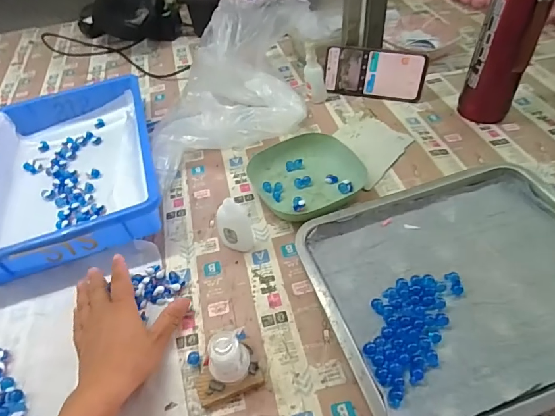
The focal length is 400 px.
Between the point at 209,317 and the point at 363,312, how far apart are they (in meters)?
0.16

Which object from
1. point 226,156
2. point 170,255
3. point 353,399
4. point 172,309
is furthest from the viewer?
point 226,156

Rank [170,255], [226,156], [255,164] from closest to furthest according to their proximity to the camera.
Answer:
[170,255], [255,164], [226,156]

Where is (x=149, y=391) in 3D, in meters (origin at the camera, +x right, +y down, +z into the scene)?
(-0.122, 0.175, 0.380)

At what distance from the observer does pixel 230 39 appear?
0.65 metres

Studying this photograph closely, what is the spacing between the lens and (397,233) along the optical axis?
19.16 inches

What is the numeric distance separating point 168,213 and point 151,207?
0.244 ft

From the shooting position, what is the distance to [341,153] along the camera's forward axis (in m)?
0.57

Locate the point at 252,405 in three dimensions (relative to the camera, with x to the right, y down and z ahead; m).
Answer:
(-0.023, 0.182, 0.368)

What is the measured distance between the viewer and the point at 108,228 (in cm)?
47.1

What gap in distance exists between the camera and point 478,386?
1.182 ft

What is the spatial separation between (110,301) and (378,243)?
0.31 m

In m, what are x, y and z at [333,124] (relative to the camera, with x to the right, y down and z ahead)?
(0.090, -0.136, 0.651)

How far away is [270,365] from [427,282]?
0.19 meters

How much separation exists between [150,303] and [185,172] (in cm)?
22.8

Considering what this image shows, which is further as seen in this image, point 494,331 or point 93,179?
point 93,179

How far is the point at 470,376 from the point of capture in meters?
0.37

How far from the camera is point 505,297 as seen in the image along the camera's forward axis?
0.42 metres

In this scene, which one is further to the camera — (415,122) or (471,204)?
(415,122)

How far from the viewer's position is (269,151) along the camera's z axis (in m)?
0.59

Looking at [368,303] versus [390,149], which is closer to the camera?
[368,303]

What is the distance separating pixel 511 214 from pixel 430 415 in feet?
0.85

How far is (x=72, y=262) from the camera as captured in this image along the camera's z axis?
49.4 cm
